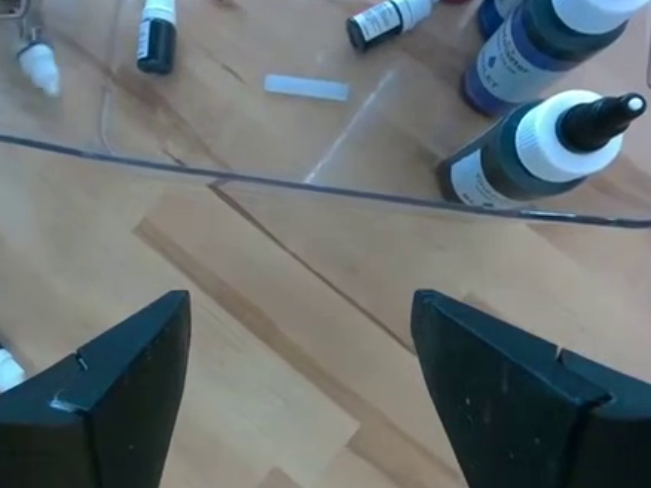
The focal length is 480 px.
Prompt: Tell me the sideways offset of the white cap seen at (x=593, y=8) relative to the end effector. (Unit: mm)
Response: right: 95 millimeters

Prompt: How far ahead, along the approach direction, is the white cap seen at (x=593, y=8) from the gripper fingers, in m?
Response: 0.074 meters

